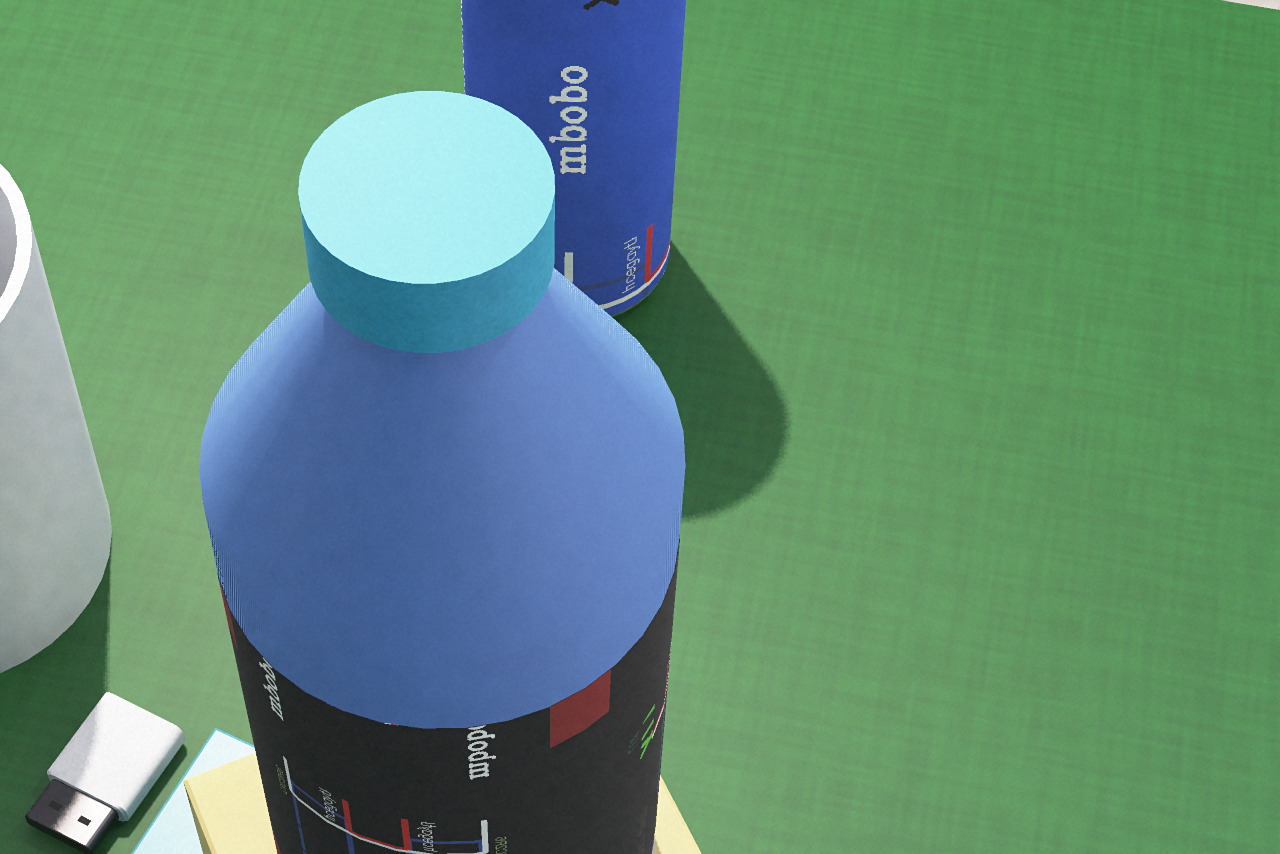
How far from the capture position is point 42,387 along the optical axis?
50.4 cm

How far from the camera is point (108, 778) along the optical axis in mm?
530

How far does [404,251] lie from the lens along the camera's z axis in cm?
27.0

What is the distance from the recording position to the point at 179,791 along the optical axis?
0.510 m

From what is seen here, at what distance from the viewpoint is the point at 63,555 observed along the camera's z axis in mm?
543

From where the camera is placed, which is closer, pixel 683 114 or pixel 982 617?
pixel 982 617

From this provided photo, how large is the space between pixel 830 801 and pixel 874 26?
251mm

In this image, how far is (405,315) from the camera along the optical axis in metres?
0.272

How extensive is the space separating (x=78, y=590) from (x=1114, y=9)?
346mm

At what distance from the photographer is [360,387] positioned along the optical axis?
287 mm

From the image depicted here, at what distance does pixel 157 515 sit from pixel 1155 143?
295mm

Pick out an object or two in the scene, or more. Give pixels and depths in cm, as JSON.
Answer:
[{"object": "plug", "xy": [104, 773], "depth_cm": 53.1}]

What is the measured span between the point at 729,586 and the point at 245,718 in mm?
120

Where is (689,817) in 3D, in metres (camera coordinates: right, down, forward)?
(0.011, 0.089, 0.537)

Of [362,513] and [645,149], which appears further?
[645,149]

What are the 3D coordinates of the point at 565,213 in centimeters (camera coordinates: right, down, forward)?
(-1.8, -5.2, 57.9)

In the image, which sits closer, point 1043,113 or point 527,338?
point 527,338

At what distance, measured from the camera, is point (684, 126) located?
2.172 feet
